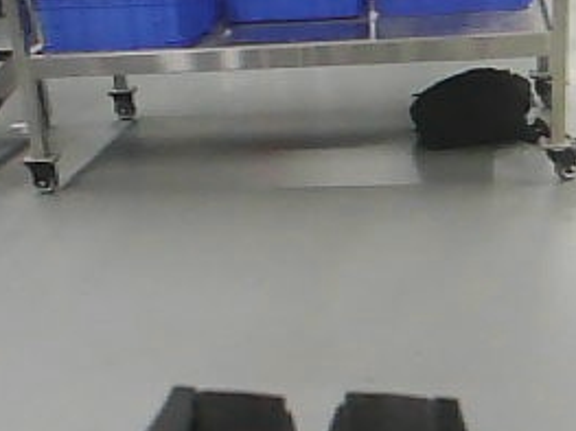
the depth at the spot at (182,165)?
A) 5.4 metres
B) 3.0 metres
B) 3.0 metres
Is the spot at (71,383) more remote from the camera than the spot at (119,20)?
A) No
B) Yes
A) No
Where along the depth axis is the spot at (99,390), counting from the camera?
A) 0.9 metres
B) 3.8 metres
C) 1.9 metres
C) 1.9 metres
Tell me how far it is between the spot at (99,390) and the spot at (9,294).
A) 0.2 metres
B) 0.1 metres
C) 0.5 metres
C) 0.5 metres
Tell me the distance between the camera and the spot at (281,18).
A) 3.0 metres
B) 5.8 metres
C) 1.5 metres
A) 3.0 metres
